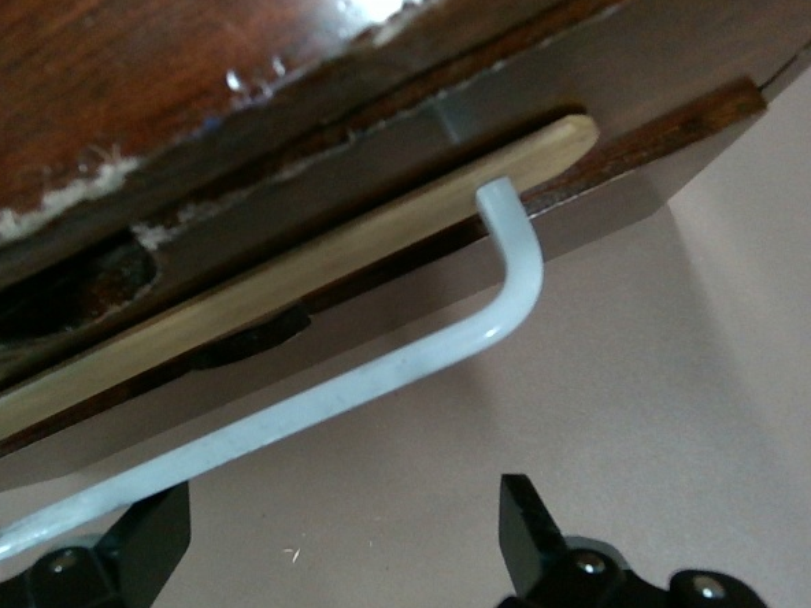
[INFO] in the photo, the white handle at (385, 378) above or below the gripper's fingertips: above
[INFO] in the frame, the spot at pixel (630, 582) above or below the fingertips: below
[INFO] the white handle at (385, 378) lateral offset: 12 millimetres right
